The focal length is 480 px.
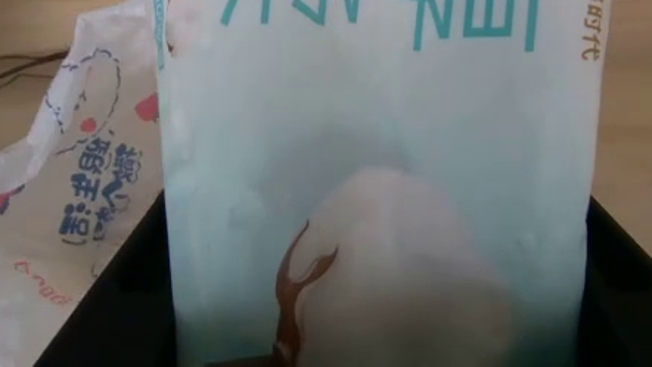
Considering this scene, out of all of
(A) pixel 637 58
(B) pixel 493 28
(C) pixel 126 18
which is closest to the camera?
(B) pixel 493 28

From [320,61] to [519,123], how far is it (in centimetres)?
3.1

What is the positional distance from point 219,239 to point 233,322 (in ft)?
0.045

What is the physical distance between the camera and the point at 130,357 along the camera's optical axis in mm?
70

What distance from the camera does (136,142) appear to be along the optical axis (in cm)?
44.9

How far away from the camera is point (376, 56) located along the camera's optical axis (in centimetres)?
7.1

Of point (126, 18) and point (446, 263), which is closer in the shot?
point (446, 263)

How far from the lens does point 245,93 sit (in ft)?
0.240

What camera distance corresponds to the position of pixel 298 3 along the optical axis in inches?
2.76

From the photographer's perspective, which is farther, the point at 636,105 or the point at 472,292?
the point at 636,105

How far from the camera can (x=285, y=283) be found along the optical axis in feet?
0.253

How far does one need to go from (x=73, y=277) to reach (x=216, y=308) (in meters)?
0.350

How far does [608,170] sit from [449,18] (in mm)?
344

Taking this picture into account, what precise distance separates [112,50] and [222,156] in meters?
0.337

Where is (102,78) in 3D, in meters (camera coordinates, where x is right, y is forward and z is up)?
(-0.174, 0.369, 0.082)

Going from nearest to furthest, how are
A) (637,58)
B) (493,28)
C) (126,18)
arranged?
1. (493,28)
2. (126,18)
3. (637,58)

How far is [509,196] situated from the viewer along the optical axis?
0.074 metres

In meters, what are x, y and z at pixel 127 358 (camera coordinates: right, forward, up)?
(-0.029, 0.070, -0.025)

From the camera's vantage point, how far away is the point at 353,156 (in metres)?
0.074

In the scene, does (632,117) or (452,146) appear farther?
(632,117)

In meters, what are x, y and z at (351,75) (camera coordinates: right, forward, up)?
(0.004, 0.072, 0.016)

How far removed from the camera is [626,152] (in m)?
0.362
